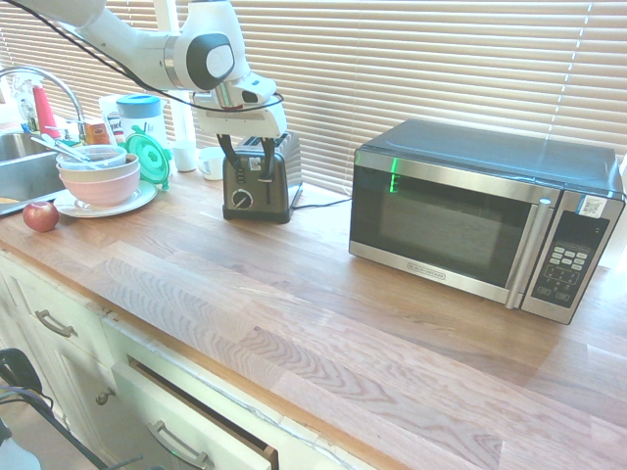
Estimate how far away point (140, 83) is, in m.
0.681
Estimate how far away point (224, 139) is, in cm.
85.1
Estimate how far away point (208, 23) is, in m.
0.631
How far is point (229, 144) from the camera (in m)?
0.856
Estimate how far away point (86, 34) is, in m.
0.547
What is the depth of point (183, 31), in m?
0.615
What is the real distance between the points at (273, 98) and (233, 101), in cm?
7.7
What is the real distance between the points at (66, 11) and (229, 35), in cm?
28.4
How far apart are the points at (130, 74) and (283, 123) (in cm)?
28.1
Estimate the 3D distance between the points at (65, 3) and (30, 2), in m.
0.033
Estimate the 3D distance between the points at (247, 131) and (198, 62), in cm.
20.7
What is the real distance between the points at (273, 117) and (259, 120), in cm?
4.0
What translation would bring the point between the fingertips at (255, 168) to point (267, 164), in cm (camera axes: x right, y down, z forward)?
3.4, -0.2, -3.7
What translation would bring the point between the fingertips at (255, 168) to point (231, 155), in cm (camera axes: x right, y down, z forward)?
-5.1, -2.8, -1.6
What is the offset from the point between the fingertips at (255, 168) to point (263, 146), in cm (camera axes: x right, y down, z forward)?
2.7, -3.6, -6.8
